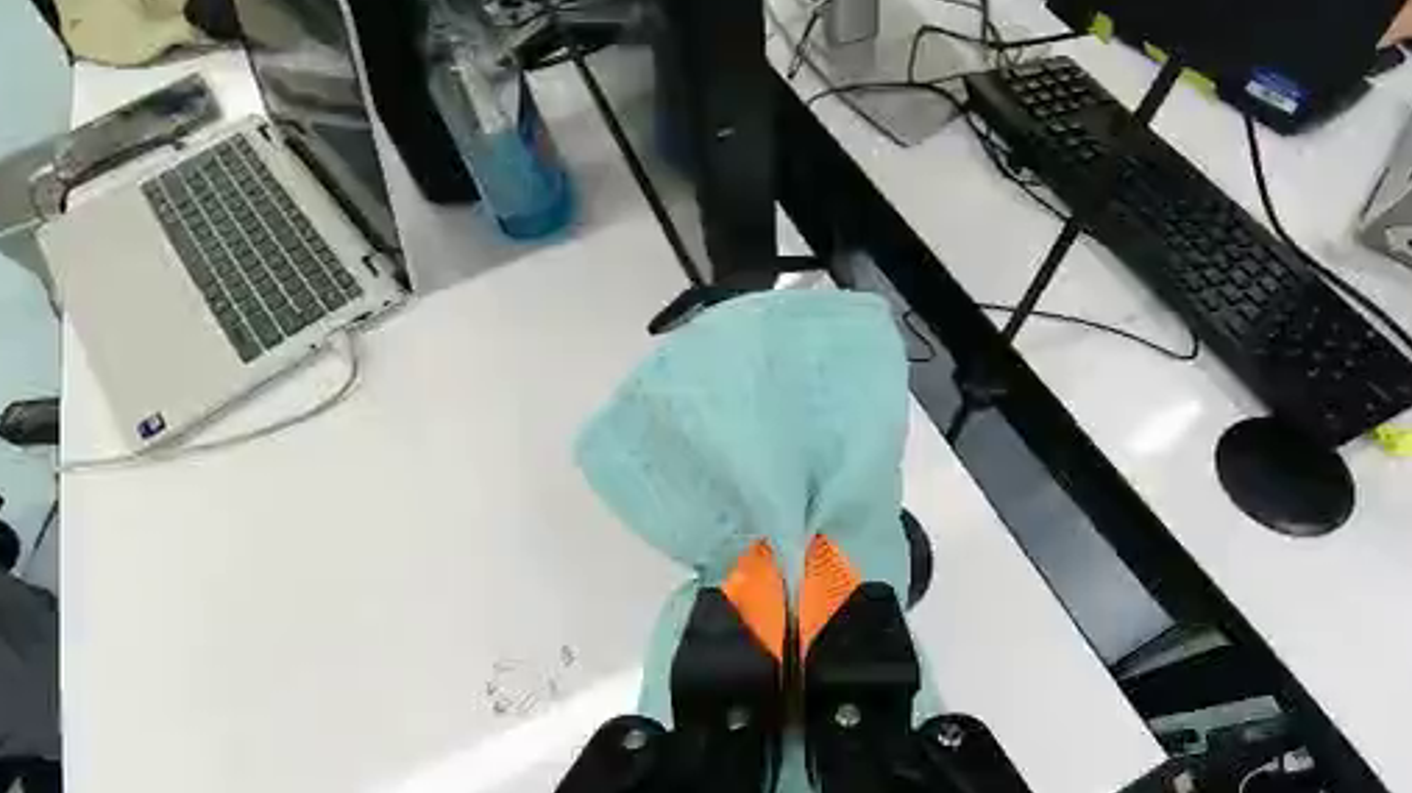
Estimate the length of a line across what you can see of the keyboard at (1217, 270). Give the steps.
True size ≈ 43.0 cm
Edge pixels: (1003, 68), (1380, 423)
Size in pixels = √((1380 − 1003)² + (423 − 68)²) = 518 px
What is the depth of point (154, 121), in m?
0.651
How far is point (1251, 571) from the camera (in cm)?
43.0
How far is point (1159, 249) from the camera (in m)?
0.519
